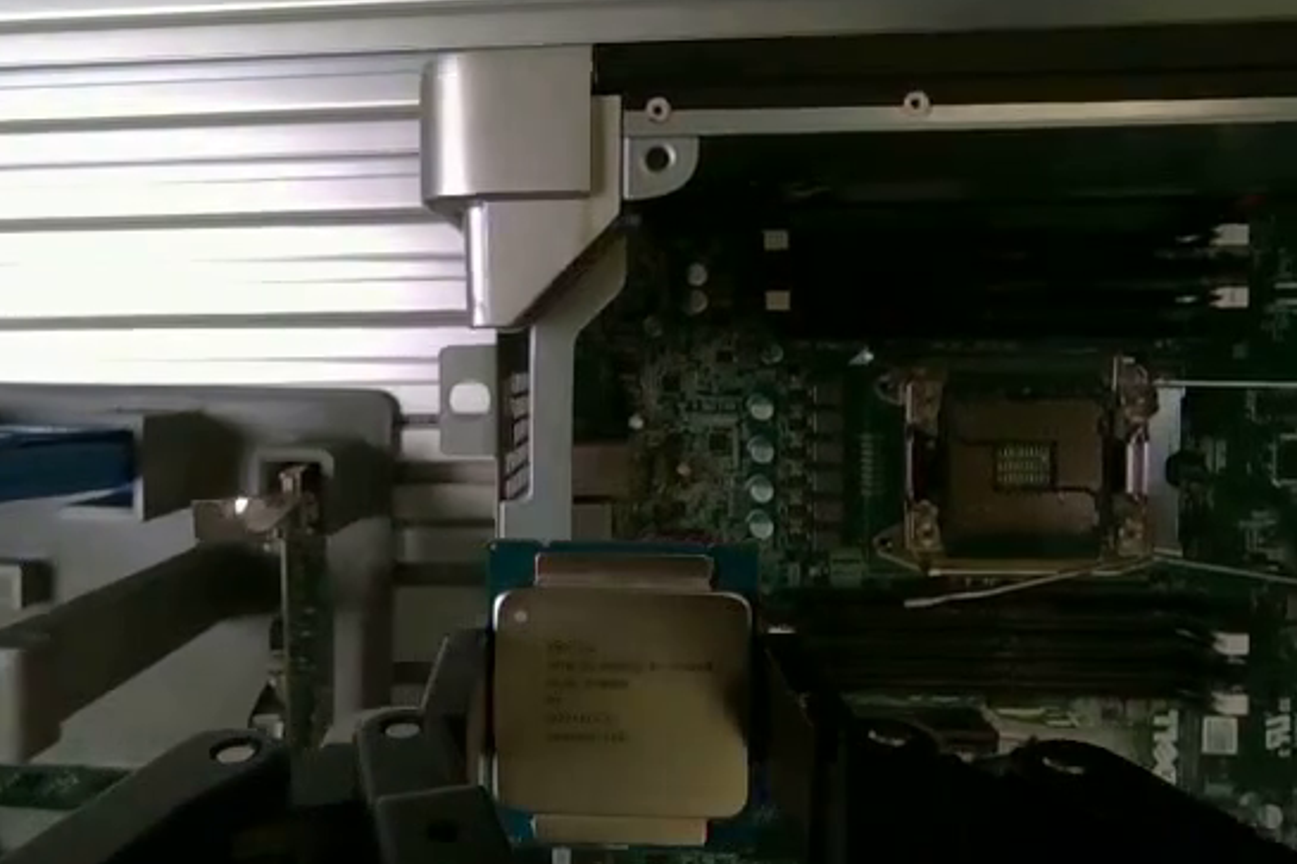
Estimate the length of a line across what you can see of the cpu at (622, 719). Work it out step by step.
Real size ≈ 4.3 cm
Opposite edges: (620, 843), (625, 545)
Size in the image = sqrt((625 - 620)^2 + (843 - 545)^2) = 298 px
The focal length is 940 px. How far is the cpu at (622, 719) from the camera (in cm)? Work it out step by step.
Depth = focal length * real size / size in the image = 940 * 4.3 / 298 = 13.6 cm
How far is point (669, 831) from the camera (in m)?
0.136
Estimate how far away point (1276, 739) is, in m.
0.323
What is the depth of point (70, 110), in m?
0.371
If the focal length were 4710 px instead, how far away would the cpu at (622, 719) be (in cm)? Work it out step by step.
Depth = focal length * real size / size in the image = 4710 * 4.3 / 298 = 68.0 cm
